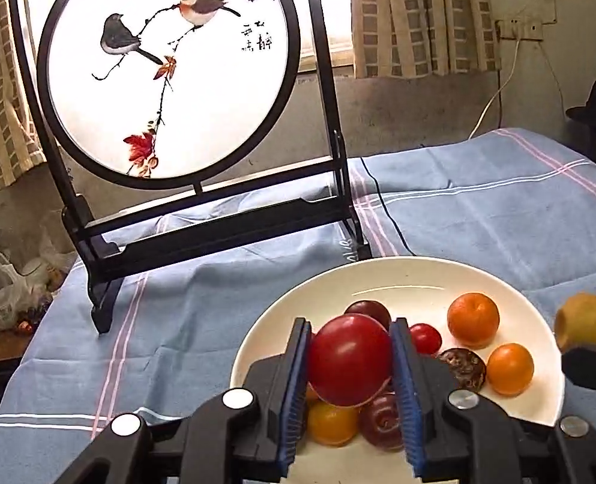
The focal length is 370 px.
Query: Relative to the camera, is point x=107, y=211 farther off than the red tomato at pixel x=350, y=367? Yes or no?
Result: Yes
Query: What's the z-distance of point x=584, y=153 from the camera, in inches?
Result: ~40.6 inches
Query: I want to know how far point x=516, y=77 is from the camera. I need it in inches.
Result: ~38.8 inches
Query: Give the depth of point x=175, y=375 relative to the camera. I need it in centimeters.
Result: ~32.8 centimeters
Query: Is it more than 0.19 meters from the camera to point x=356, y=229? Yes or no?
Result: Yes
